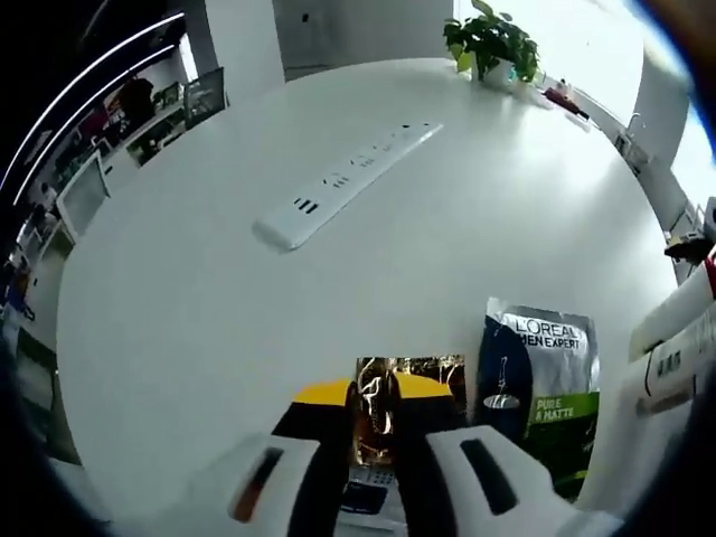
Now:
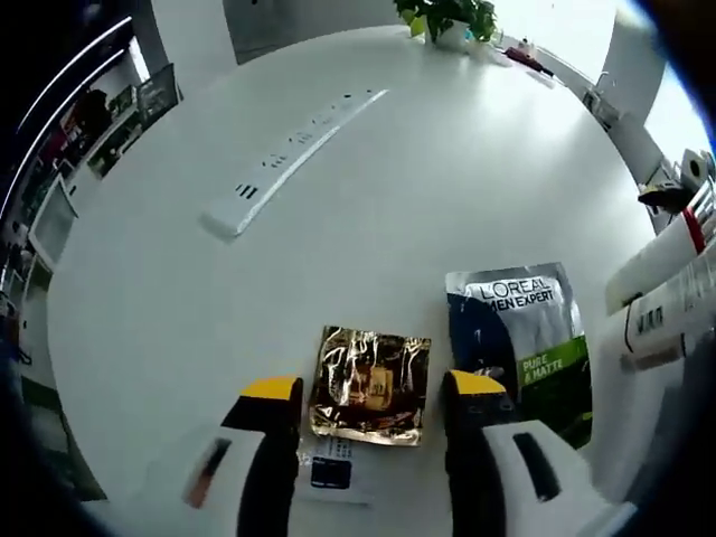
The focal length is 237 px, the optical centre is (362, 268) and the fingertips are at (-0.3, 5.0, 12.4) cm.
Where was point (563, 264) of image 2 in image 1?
[593, 320]
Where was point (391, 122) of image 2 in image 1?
[443, 157]
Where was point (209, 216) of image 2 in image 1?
[264, 226]
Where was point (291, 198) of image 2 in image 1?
[352, 221]
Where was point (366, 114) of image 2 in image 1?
[424, 147]
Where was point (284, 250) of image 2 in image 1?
[343, 271]
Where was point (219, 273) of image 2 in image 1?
[271, 284]
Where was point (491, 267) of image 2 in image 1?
[529, 305]
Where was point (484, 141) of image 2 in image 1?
[525, 181]
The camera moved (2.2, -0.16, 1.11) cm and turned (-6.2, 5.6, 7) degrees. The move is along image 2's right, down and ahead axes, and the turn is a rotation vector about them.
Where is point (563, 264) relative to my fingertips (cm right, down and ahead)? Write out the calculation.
Match in image 1: (593, 320)
Lens distortion: too large to triangulate
Depth by eye ≈ 14.6 cm
Right of the camera ≈ 17.0 cm
Down from the camera ≈ -0.3 cm
Offset = (right, down, depth) − fingertips = (17.0, -0.3, 14.6) − (-0.3, 5.0, 12.4) = (17.3, -5.3, 2.2) cm
Between the fingers? no
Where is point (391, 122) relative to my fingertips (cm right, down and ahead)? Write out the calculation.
Match in image 1: (443, 157)
Lens distortion: too large to triangulate
Depth by eye ≈ 22.5 cm
Right of the camera ≈ 3.2 cm
Down from the camera ≈ -16.2 cm
Offset = (right, down, depth) − fingertips = (3.2, -16.2, 22.5) − (-0.3, 5.0, 12.4) = (3.5, -21.2, 10.1) cm
Between the fingers? no
